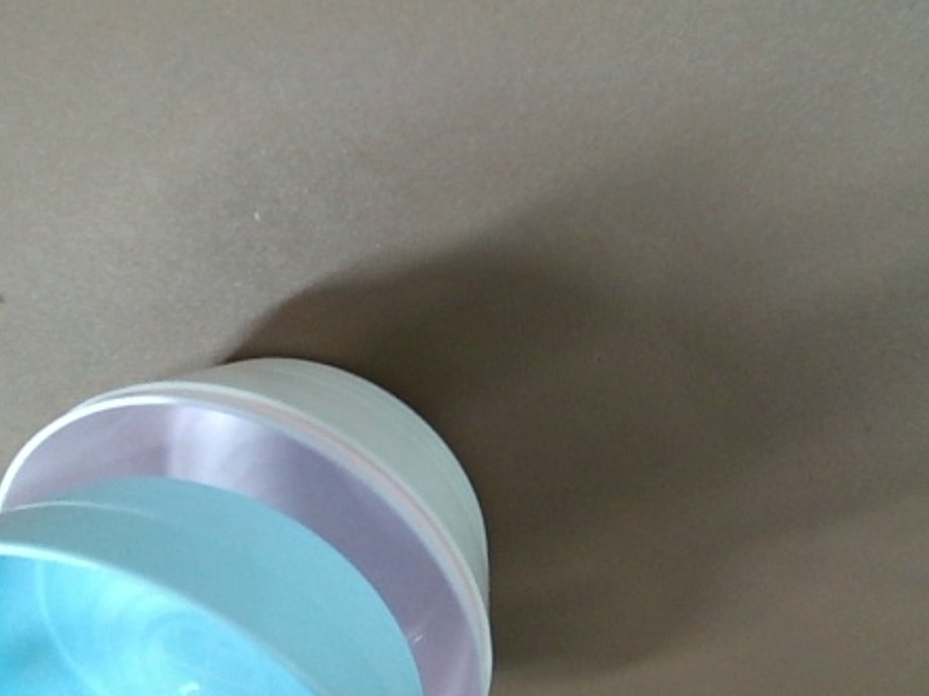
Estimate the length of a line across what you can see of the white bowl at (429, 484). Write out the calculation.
Real size ≈ 9.9 cm
Opposite edges: (90, 401), (488, 598)
Apparent size = sqrt((488 - 90)^2 + (598 - 401)^2) = 444 px
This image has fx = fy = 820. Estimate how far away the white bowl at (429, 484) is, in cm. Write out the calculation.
Depth = focal length * real size / apparent size = 820 * 9.9 / 444 = 18.3 cm
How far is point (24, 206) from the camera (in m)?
0.203
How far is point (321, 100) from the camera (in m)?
0.178
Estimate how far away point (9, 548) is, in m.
0.116
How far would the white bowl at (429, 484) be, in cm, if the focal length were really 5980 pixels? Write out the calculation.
Depth = focal length * real size / apparent size = 5980 * 9.9 / 444 = 133.3 cm
